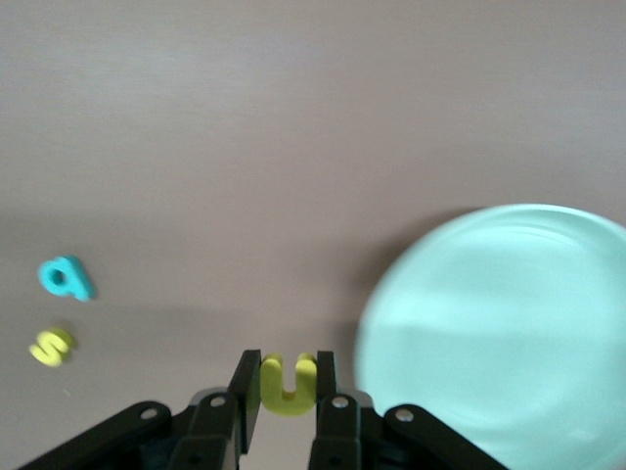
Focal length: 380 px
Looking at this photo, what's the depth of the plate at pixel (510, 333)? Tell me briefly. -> 0.254 m, roughly.
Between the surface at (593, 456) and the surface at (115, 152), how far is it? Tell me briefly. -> Roughly 0.372 m in a straight line.
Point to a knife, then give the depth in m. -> I don't see the knife anywhere in the frame.
